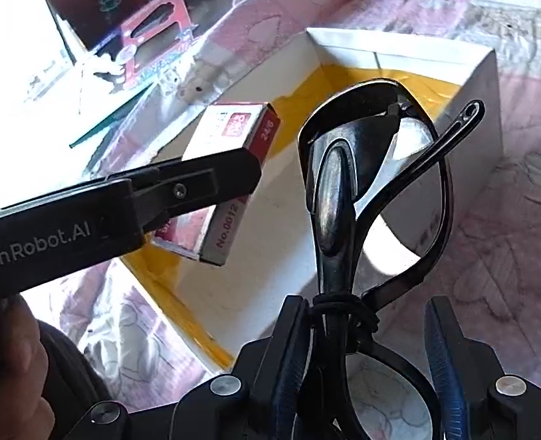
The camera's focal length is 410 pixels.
From where this photo was taken, how far away is the surface at (375, 60) in millimeters? Answer: ~382 millimeters
Would the surface at (408, 75) be more than 200 millimeters from the camera in this shot? (Y/N) Answer: Y
Let me know the depth of the surface at (213, 328). Use millimeters. Answer: ~380 millimeters
Tell me the distance between the surface at (137, 30) and the surface at (220, 133). Use millimeters. Answer: ~818 millimeters
Which is farther from the spot the photo was taken from, the surface at (220, 133) or the surface at (62, 231)? Answer: the surface at (220, 133)
